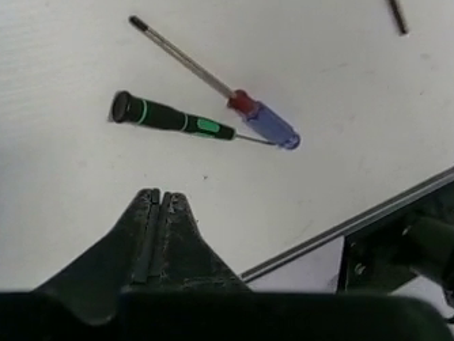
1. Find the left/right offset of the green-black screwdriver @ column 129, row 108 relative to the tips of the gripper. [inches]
left: 1.0 inches
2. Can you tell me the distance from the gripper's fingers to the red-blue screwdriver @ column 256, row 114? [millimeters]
~241 millimeters
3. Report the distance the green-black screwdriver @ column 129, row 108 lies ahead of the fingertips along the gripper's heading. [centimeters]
~13.3 centimeters
